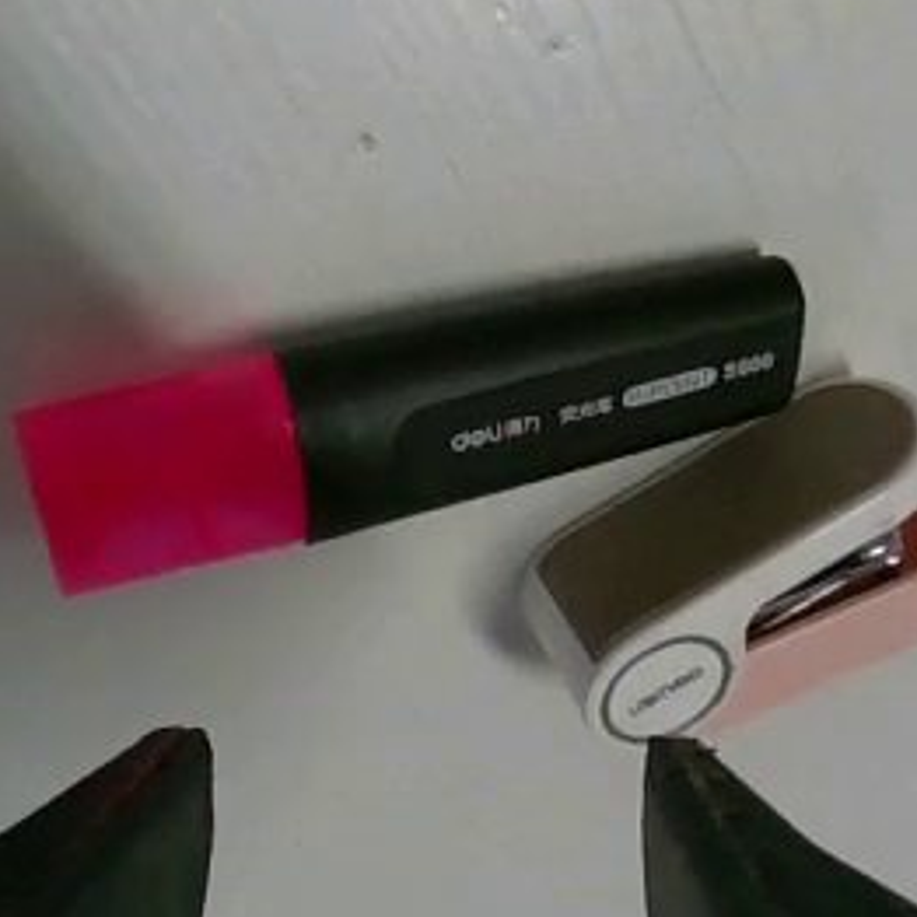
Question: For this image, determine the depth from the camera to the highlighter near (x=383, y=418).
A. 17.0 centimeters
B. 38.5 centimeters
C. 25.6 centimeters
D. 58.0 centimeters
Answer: A.

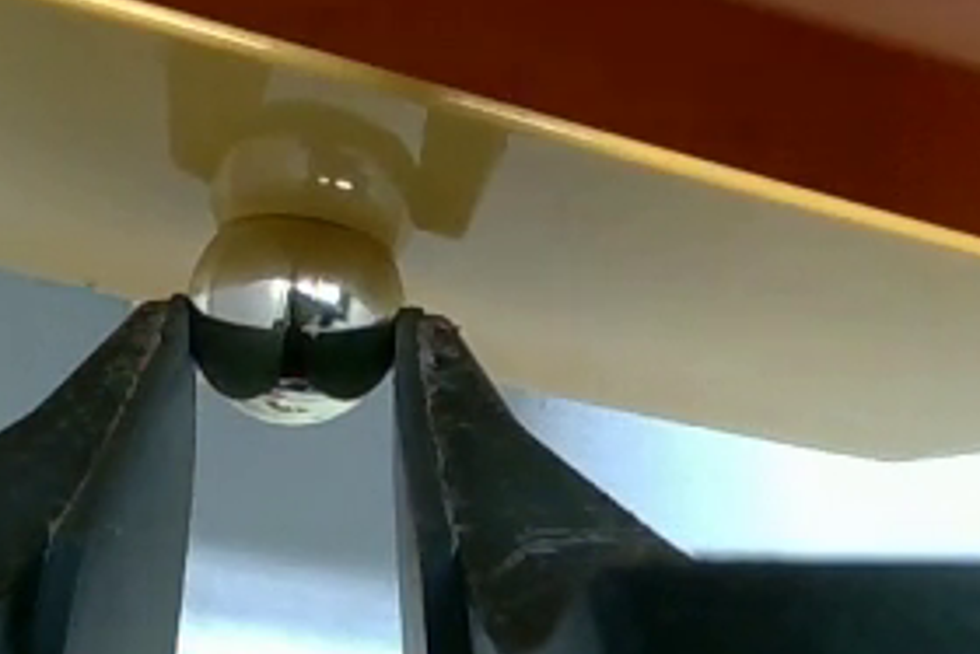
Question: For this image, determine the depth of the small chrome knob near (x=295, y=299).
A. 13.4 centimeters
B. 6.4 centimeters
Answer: A.

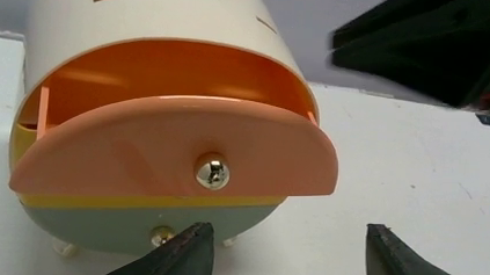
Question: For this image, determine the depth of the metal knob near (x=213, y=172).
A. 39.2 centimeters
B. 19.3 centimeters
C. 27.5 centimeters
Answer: C.

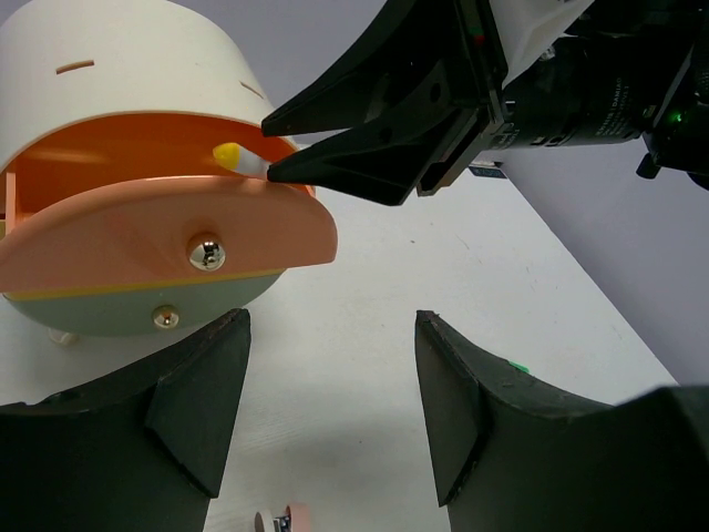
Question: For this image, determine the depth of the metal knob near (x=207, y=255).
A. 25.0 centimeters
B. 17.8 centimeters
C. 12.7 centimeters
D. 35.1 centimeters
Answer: A.

